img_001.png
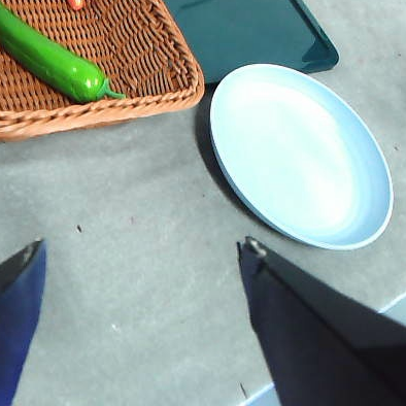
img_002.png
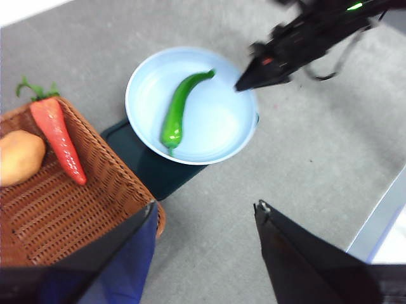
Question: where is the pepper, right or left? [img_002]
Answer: left

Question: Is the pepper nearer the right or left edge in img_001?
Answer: left

